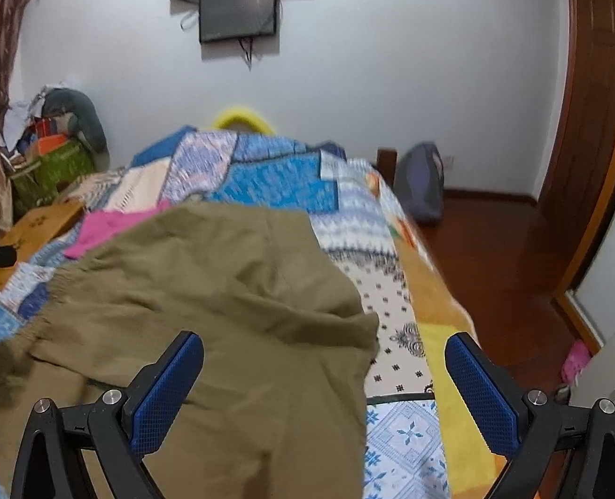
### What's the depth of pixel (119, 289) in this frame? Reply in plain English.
Pixel (119, 289) sits 24.6 cm from the camera.

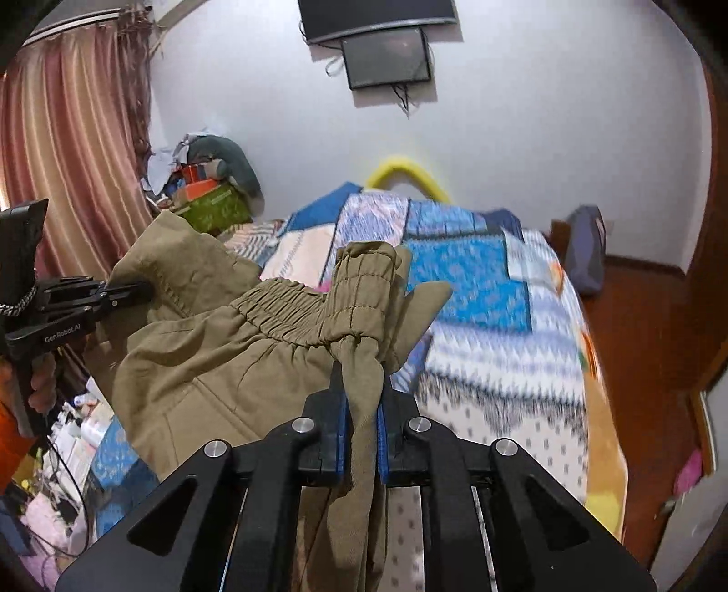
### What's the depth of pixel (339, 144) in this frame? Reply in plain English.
Pixel (339, 144) sits 133.6 cm from the camera.

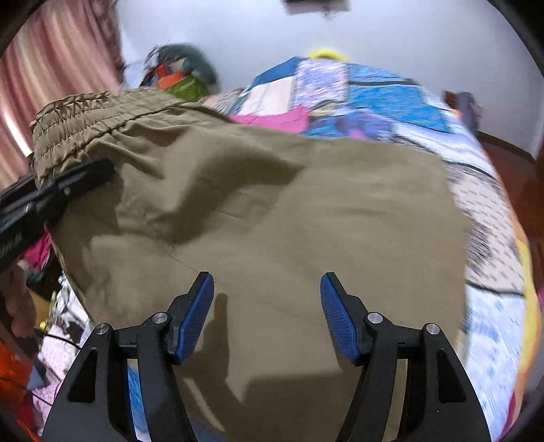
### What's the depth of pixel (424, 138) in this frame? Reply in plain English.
Pixel (424, 138) sits 26.2 cm from the camera.

